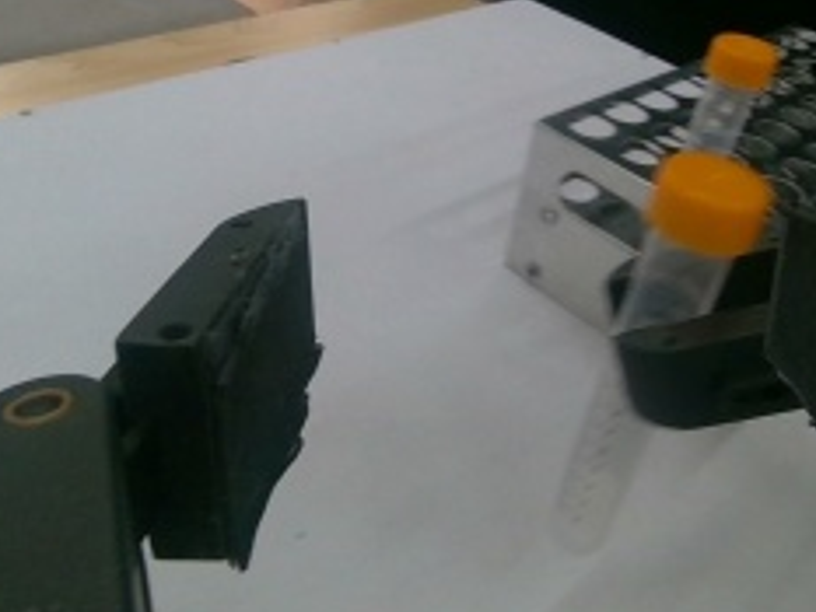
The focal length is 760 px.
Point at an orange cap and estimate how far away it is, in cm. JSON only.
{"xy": [709, 197], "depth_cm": 13.7}
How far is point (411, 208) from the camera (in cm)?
37.1
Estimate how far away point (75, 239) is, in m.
0.317
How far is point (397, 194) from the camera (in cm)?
37.8
